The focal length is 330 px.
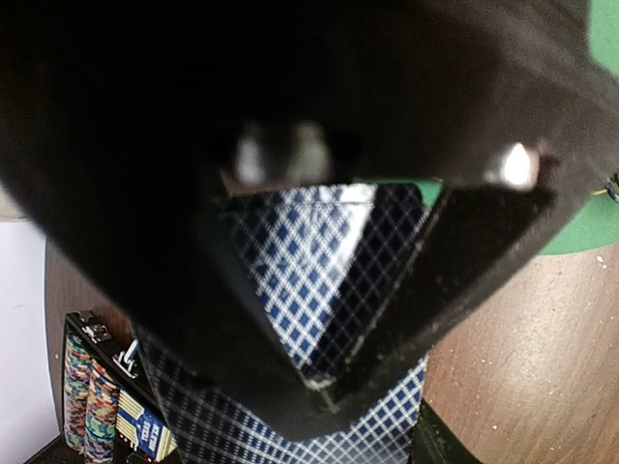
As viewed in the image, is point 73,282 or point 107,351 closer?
point 107,351

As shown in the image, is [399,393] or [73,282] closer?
[399,393]

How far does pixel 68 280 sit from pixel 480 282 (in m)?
0.428

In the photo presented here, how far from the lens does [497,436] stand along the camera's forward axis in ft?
0.622

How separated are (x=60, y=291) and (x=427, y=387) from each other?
42.3 centimetres

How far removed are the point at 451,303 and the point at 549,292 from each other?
0.639ft

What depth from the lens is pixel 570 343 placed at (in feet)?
0.573

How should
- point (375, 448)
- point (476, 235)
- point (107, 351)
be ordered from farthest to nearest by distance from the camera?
point (107, 351)
point (375, 448)
point (476, 235)

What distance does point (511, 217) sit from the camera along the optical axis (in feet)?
0.125

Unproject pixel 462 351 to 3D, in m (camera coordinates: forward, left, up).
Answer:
(0.198, -0.098, -0.074)

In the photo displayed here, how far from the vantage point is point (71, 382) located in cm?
26.0

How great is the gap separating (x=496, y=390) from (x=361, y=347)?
0.201 meters

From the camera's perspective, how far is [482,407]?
0.635 ft

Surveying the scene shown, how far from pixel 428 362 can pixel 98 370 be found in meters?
0.297

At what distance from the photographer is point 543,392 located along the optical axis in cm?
18.0

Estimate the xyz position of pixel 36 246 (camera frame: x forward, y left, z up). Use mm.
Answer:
(324, 380, -6)

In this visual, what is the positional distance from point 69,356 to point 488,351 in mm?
383

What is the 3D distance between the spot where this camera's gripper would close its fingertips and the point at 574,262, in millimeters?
194

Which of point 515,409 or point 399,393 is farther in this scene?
point 515,409

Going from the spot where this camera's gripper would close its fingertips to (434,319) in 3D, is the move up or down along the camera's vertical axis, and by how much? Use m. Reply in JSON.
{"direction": "up", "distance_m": 0.041}

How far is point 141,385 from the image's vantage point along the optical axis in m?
0.245

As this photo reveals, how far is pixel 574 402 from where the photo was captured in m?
0.172

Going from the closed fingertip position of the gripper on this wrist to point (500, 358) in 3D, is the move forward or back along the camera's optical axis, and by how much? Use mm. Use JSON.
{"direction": "forward", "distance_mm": 97}

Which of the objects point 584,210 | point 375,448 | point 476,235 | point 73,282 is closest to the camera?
point 476,235

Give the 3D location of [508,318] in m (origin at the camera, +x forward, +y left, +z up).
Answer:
(0.189, -0.127, -0.051)

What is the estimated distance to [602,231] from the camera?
0.543ft

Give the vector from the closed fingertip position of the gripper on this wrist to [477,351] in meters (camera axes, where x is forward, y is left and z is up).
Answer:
(0.102, -0.107, -0.022)
